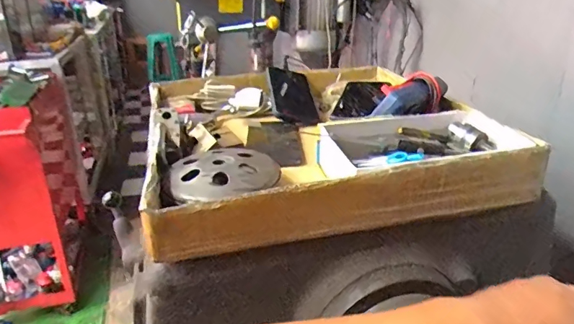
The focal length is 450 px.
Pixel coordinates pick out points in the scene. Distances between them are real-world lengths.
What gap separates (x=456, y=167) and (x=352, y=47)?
0.967 m

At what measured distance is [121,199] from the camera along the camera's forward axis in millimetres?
702

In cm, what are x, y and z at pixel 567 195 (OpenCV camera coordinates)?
(47.0, 5.7, 75.1)

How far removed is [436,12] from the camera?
114.3cm

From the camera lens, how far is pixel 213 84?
79.6cm

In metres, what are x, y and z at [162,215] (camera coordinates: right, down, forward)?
(-0.108, 0.046, 0.397)

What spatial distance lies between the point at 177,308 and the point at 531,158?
39.4 cm

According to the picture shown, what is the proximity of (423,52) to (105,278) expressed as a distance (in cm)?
160.8

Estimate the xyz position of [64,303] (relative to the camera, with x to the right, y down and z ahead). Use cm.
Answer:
(-96.2, 61.2, 198.2)

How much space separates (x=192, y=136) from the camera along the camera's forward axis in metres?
0.619

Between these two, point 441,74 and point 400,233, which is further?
point 441,74

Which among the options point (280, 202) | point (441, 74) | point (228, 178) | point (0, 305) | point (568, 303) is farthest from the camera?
point (0, 305)

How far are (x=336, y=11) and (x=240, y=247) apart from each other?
1034mm

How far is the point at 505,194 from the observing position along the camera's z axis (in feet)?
1.584

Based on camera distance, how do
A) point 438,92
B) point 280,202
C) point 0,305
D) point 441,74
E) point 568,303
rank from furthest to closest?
1. point 0,305
2. point 441,74
3. point 438,92
4. point 280,202
5. point 568,303

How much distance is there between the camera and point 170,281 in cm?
43.9

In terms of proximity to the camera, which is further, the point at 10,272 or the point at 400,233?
the point at 10,272

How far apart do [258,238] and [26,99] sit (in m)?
1.650

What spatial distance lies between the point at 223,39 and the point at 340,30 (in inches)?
37.74

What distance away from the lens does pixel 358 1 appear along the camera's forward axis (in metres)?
1.285

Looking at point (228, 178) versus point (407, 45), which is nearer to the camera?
point (228, 178)

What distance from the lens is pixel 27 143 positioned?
165.7 centimetres

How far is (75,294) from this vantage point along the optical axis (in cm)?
202.8
